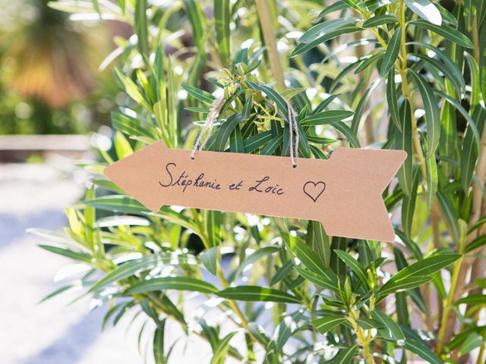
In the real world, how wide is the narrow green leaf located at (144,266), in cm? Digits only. 1.5
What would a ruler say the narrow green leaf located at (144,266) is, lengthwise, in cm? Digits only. 11.4
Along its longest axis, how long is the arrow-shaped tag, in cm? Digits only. 22.4
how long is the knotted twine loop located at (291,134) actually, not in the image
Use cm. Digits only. 5.4
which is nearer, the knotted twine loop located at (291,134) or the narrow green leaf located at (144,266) knotted twine loop
